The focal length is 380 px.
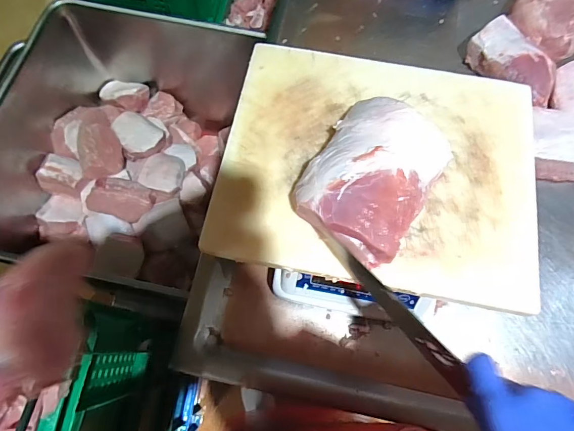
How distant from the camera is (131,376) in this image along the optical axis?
590 mm

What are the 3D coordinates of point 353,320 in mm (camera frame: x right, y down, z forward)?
(100, 157, 565)

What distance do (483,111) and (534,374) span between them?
0.389 metres

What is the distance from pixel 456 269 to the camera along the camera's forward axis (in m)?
0.418

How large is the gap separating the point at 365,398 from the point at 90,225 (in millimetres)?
884

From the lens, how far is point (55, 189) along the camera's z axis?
3.394ft

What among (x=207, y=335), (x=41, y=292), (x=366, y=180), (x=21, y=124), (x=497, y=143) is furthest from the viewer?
(x=21, y=124)

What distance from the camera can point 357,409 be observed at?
0.510 meters

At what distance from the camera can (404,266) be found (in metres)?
0.418

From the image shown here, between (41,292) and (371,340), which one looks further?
(371,340)

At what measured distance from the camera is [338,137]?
43.3cm

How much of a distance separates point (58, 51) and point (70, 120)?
0.182 m

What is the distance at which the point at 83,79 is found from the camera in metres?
1.149

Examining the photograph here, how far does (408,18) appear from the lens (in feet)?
2.594

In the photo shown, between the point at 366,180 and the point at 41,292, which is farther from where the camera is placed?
the point at 366,180

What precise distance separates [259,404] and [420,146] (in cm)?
111.4

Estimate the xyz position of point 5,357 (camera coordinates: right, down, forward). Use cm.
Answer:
(-18.0, 9.1, 24.1)

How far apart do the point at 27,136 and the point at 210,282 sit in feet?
2.559

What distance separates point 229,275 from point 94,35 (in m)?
0.914

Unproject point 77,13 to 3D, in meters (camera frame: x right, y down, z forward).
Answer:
(-0.556, -0.536, 1.000)

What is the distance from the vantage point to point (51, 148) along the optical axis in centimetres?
106.0

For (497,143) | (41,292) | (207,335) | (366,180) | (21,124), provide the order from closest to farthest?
1. (41,292)
2. (366,180)
3. (497,143)
4. (207,335)
5. (21,124)

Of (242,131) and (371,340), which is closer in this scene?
(242,131)
